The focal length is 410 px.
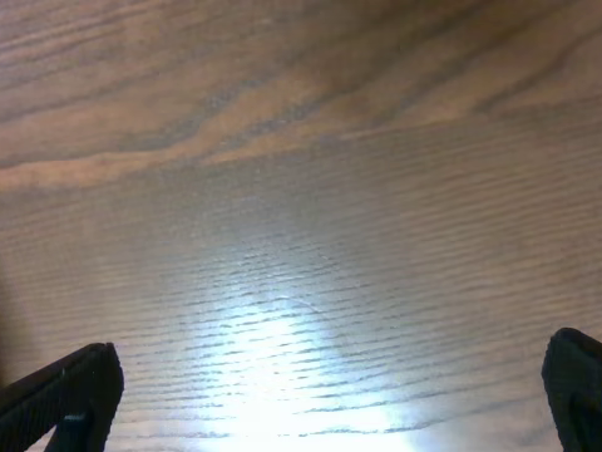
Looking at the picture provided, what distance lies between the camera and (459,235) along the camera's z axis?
8.10 inches

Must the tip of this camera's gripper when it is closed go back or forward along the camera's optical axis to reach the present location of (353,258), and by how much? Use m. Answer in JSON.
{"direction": "forward", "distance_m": 0.123}

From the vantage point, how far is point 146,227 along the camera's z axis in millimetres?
235

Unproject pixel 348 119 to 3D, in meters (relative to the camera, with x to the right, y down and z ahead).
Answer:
(0.024, -0.054, 0.206)

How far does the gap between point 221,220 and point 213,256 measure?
0.070ft

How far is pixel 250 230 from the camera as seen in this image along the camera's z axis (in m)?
0.23

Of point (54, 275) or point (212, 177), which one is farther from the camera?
point (54, 275)

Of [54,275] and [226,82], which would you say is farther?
[54,275]

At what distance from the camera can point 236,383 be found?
0.792 ft

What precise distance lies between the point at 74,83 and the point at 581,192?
0.893 ft

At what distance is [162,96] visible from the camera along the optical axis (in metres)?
0.22

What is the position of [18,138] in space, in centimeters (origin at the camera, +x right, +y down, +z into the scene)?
(-16.4, -5.1, 24.0)

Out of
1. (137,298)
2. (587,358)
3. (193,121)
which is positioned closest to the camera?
(587,358)

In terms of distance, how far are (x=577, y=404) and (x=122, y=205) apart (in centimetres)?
22.7

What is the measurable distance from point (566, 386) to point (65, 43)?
26.8cm

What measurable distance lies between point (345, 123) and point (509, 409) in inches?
6.97

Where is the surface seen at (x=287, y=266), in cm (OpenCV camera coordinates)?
(-0.7, 2.2, 22.5)

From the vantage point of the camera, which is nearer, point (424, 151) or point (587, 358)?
point (587, 358)

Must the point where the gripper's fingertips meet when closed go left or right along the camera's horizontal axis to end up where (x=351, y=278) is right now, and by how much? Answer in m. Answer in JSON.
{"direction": "right", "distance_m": 0.024}

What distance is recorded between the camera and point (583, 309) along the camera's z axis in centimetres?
20.1

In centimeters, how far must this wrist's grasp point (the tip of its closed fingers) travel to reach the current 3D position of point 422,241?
13.2

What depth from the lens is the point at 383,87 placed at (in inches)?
7.90

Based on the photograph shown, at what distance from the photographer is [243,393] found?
0.24 m

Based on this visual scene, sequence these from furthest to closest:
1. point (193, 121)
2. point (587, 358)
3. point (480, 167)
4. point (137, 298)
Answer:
1. point (137, 298)
2. point (193, 121)
3. point (480, 167)
4. point (587, 358)

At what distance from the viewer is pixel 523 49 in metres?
0.19

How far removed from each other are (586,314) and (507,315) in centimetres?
3.8

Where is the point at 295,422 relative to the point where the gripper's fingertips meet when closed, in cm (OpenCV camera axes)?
(-0.7, 8.1, 14.4)
